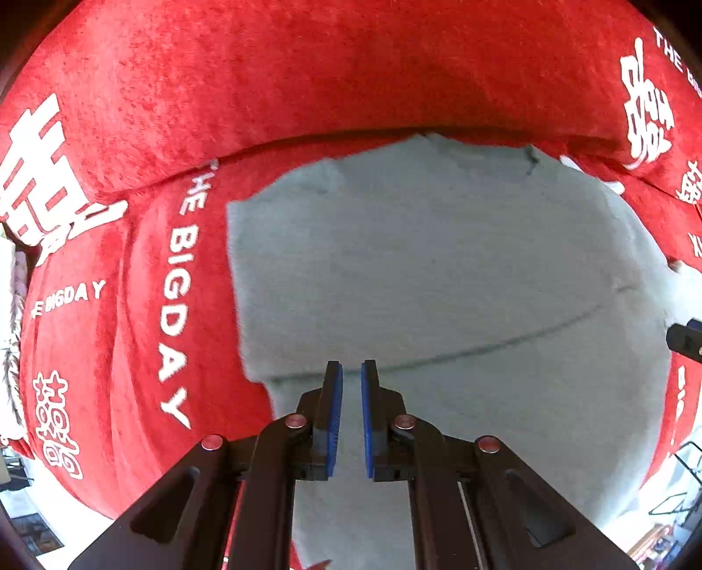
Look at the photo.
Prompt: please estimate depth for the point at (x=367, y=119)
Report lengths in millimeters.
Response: The point at (x=367, y=119) sits about 201 mm away.

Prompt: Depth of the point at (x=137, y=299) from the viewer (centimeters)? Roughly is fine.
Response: Maybe 22 cm.

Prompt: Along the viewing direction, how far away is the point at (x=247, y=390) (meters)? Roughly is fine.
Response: It's roughly 0.18 m from the lens.

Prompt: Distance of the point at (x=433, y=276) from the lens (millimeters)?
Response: 183 mm or so.

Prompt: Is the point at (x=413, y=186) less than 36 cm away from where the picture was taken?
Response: yes

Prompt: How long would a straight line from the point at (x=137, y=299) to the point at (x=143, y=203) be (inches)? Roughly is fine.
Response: 6 in or so.

